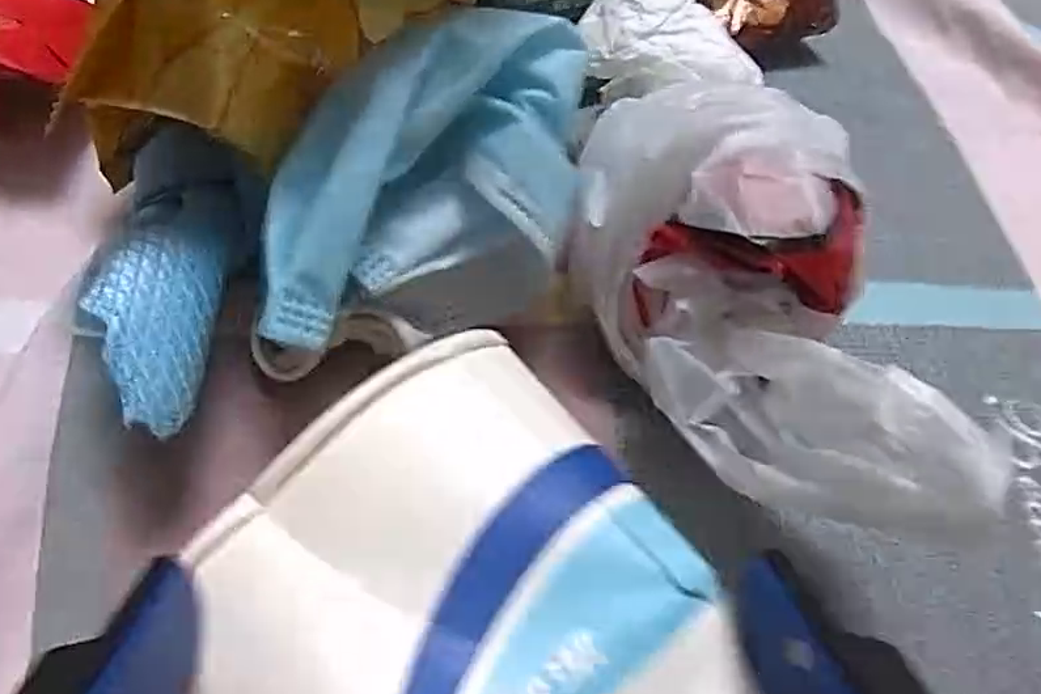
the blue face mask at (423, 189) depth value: 0.156 metres
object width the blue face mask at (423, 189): 0.059 metres
